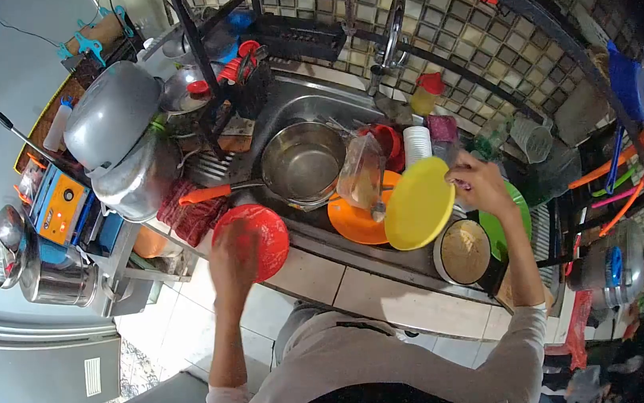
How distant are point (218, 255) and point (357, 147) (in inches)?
15.58

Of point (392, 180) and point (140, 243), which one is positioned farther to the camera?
point (140, 243)

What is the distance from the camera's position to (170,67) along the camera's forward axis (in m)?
0.491

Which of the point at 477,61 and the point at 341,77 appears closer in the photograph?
the point at 477,61

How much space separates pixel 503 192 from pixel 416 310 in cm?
30.5

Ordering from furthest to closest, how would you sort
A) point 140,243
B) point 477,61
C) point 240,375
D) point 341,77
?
point 140,243
point 341,77
point 477,61
point 240,375

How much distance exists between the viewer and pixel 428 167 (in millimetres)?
477

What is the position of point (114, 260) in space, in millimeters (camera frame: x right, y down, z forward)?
(-765, 225, 643)

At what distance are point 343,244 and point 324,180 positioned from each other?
20.8 cm

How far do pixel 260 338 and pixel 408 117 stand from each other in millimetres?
1289

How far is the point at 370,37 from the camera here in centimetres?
50.1

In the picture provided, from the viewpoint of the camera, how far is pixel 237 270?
0.309 metres

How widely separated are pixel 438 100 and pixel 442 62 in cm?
13.4

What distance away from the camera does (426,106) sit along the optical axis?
594 mm

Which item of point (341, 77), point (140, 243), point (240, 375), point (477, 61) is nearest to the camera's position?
point (240, 375)

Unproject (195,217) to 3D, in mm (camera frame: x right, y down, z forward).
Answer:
(-280, 36, 489)

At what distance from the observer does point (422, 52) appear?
49.9 cm

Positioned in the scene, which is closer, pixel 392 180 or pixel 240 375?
pixel 240 375

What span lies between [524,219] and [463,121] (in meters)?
0.347

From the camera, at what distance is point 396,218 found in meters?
0.485

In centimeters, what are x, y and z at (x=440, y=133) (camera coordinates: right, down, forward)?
(33.3, -18.7, 60.3)

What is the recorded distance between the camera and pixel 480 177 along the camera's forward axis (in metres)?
0.313

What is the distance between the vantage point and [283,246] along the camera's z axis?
0.442 m
